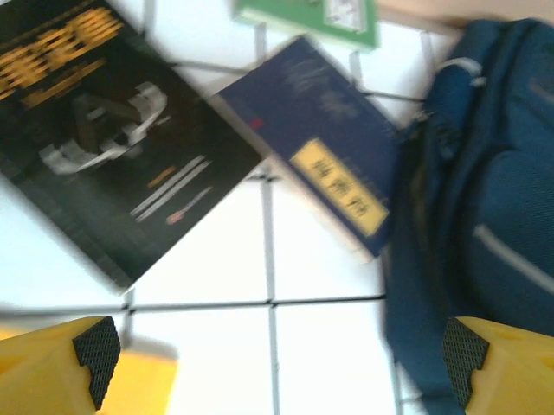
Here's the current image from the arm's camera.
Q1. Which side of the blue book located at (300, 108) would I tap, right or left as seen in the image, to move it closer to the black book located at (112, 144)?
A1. Right.

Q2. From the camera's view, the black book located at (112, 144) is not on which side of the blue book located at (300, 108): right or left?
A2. Right.

